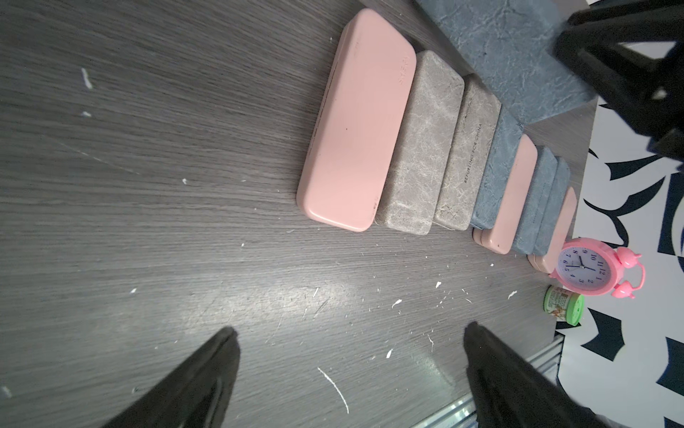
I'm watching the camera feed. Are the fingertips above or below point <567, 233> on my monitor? Below
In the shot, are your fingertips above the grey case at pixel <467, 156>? No
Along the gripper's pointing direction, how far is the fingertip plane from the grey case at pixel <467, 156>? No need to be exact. 200 mm
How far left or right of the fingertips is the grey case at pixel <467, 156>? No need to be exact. Right 134 mm
